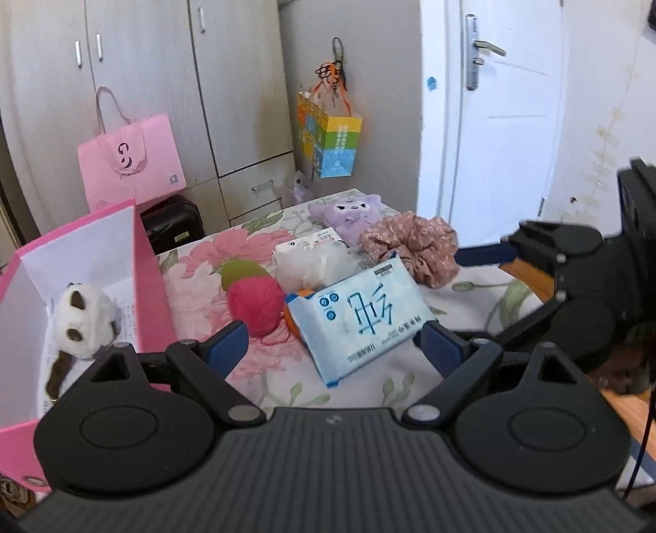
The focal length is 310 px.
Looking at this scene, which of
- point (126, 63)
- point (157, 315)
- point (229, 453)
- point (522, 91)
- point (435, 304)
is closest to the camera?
point (229, 453)

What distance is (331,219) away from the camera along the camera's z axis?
40.4 cm

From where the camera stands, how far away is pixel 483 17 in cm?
57.6

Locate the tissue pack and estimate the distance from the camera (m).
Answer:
(360, 323), 0.251 m

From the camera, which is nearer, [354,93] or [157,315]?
[157,315]

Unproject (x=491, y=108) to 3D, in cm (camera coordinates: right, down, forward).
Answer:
(48.7, -44.1, 76.1)

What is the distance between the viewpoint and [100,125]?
2.250 ft

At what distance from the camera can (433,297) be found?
31.2 centimetres

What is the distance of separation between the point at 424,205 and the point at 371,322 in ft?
2.074

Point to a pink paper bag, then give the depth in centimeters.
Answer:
(131,164), 72.9 centimeters

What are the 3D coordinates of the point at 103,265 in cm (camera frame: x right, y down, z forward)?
(-30.2, 1.4, 32.4)

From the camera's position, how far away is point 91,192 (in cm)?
67.0

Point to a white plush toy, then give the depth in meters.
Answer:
(83, 319), 0.223 meters

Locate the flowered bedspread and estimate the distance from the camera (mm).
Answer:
(282,369), 253 mm

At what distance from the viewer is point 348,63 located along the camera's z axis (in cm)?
77.8

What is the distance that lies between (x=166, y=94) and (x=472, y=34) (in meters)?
0.934

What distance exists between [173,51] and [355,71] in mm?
596

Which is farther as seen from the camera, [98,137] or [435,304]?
[98,137]

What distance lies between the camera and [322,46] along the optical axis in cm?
84.0

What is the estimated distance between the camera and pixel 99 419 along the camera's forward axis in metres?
0.046

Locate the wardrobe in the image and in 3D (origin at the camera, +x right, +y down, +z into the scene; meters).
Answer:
(229, 82), at (-0.360, -0.608, 0.920)

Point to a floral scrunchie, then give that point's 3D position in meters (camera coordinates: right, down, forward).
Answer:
(410,246), at (0.089, -0.009, 0.336)

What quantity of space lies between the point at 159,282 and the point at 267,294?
0.457 feet
